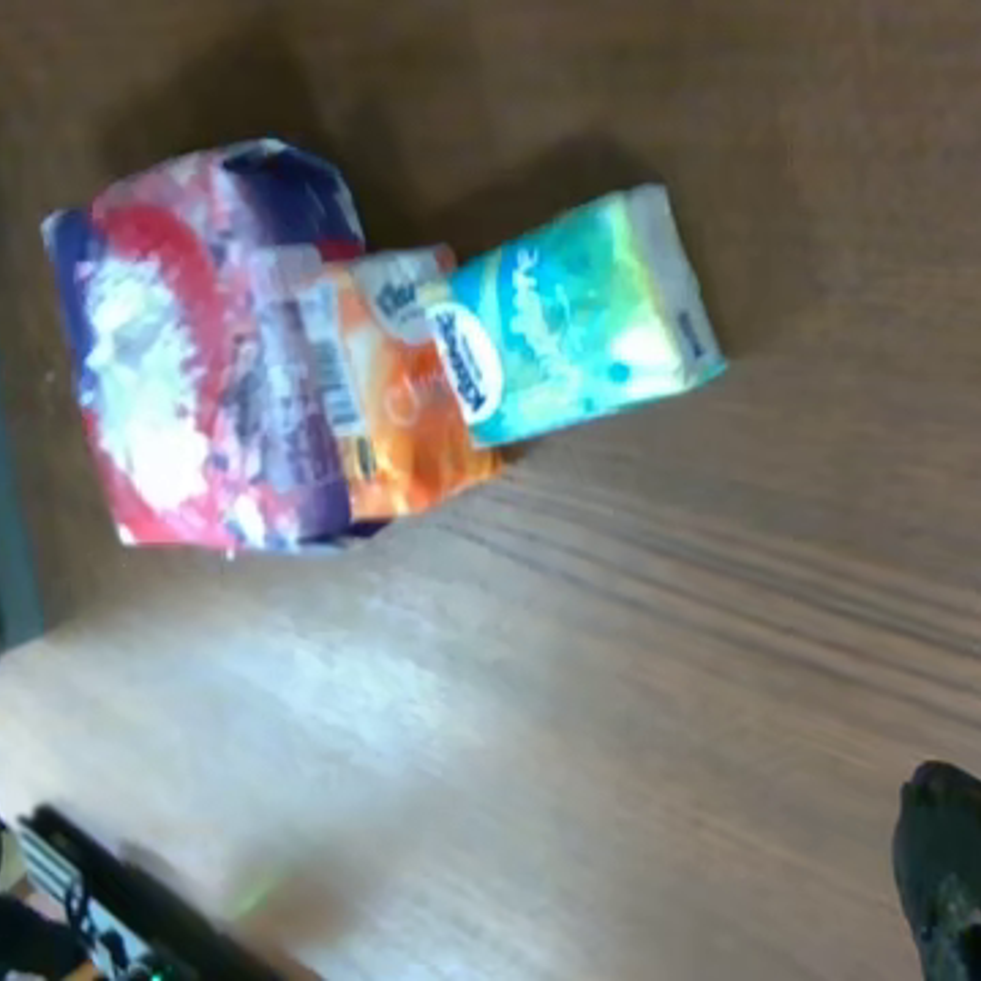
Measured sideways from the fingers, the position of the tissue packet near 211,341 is 7 centimetres to the left.
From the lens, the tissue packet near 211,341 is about 29 centimetres away.
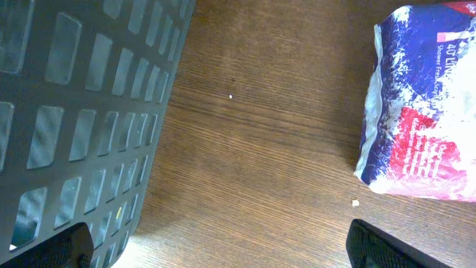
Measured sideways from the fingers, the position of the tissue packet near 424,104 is 14 centimetres to the right.
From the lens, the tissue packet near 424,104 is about 17 centimetres away.
